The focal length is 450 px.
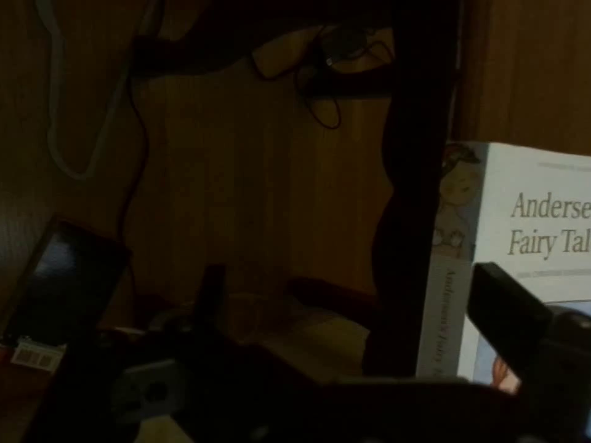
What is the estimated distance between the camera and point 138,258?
2.162 ft

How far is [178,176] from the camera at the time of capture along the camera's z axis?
0.681 m

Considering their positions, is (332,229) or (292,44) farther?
(332,229)

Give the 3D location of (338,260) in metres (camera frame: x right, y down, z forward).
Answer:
(0.086, 0.079, 0.919)

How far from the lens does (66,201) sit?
0.587 metres

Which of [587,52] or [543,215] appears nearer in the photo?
[543,215]

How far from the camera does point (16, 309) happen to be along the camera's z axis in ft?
1.831

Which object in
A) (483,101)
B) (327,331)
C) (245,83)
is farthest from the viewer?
(327,331)

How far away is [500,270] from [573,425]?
83mm

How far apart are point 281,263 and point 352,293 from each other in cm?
14.8

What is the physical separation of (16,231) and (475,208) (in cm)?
56.2

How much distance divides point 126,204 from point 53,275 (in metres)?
0.136

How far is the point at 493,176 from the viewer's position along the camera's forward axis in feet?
0.641

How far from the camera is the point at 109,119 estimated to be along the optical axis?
0.606 m

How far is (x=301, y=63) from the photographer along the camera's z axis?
78.4cm

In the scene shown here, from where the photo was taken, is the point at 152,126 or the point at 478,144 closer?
the point at 478,144

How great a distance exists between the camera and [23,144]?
0.547 meters

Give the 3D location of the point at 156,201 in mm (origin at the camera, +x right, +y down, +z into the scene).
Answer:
(-209, -30, 664)

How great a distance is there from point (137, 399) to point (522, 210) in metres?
0.181

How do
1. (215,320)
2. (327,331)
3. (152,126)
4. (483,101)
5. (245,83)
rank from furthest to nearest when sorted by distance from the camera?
(327,331) → (245,83) → (152,126) → (483,101) → (215,320)

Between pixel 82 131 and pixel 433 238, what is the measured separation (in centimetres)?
51.8

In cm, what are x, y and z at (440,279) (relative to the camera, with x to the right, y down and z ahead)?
(6.5, 2.6, 20.9)

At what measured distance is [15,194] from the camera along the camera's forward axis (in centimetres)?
54.9
